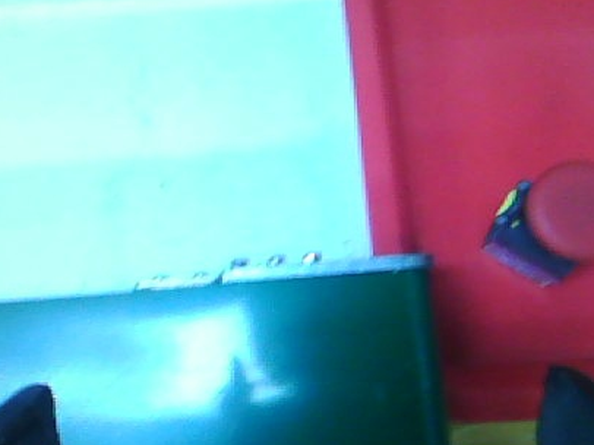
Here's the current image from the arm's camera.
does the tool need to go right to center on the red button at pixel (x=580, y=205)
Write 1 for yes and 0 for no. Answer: 1
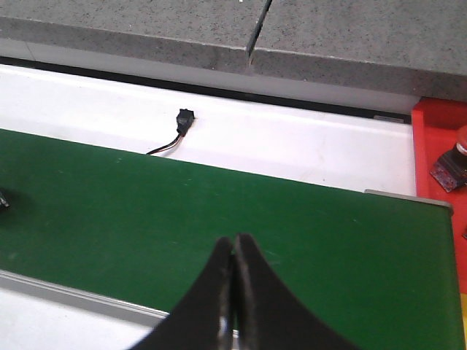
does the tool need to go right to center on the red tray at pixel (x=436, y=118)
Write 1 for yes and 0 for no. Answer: 1
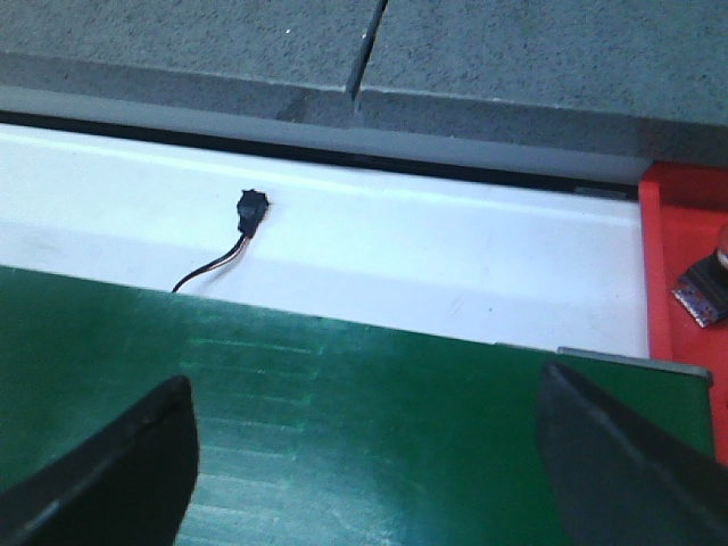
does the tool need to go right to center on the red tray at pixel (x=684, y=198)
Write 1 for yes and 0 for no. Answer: 1
